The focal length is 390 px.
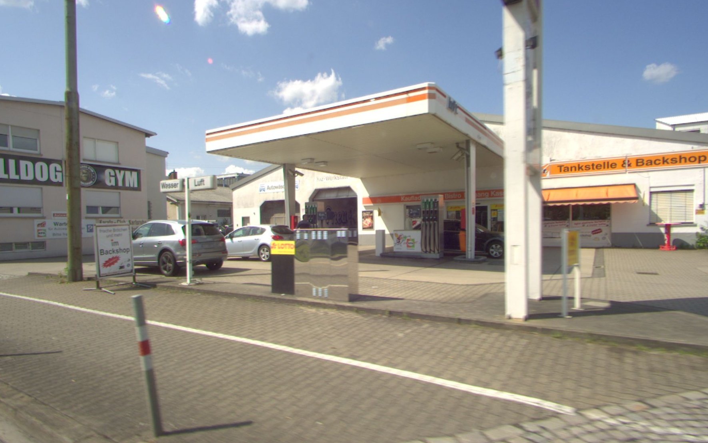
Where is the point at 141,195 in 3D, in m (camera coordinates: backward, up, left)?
(-25.22, 1.60, 13.79)

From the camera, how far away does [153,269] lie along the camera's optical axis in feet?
44.5

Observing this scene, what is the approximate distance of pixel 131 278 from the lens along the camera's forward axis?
10.2m

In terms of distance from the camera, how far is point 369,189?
25325 mm

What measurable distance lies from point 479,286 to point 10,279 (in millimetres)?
13385

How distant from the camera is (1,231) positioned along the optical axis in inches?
752

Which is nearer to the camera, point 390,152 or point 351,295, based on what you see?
point 351,295

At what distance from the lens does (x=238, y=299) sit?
762cm

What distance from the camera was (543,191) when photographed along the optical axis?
262 inches

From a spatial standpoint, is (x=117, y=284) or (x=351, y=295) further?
(x=117, y=284)

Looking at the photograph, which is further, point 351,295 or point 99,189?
point 99,189

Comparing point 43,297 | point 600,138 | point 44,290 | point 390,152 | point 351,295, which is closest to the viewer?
point 351,295

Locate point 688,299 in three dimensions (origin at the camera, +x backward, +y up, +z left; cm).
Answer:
(-747, -140, -628)

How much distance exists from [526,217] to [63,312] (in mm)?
7752

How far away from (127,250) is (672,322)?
10617mm

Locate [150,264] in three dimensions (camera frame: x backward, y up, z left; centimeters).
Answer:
(-1229, -131, 645)

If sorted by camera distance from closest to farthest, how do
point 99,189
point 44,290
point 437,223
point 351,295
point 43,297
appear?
point 351,295
point 43,297
point 44,290
point 437,223
point 99,189

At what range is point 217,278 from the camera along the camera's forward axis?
10.8 metres

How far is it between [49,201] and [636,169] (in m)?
29.3

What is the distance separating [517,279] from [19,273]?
16.1 meters

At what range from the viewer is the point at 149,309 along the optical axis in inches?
272

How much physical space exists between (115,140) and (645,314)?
26932 millimetres

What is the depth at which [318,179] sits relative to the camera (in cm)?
2737
